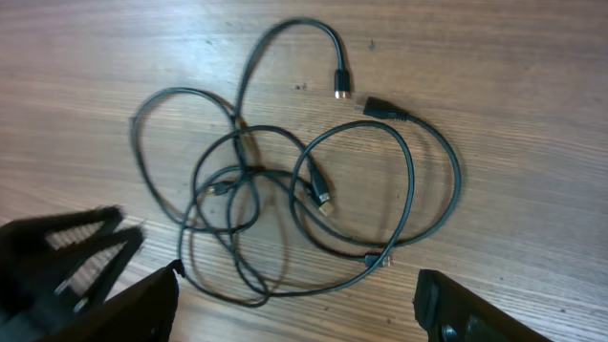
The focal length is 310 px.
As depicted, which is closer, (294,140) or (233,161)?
(294,140)

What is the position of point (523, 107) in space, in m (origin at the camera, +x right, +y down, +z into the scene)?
(0.199, -0.058, 0.280)

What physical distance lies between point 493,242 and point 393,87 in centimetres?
18.8

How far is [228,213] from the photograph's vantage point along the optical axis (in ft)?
1.27

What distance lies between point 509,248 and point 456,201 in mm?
75

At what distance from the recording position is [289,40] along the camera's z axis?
12.55 inches

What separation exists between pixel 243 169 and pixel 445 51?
244 mm

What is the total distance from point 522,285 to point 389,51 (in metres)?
0.27

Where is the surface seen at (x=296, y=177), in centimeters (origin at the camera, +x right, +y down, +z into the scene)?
(-0.8, 0.7, 35.0)

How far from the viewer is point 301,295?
38.8 cm

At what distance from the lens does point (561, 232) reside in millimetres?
297

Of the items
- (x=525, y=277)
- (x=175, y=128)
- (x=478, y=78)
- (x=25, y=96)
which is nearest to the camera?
(x=478, y=78)

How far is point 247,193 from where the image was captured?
14.78 inches

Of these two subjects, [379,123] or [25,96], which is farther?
[25,96]

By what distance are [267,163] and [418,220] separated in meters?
0.18

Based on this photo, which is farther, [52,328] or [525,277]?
[525,277]

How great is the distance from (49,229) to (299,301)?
276mm

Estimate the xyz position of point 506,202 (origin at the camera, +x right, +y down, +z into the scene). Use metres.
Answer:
(0.198, 0.030, 0.304)

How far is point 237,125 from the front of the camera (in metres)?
0.36

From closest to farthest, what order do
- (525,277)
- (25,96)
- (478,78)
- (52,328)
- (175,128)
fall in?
(52,328) → (478,78) → (525,277) → (175,128) → (25,96)

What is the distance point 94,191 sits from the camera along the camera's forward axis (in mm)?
440

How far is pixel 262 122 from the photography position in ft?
1.14

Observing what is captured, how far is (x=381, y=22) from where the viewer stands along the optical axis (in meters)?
0.29
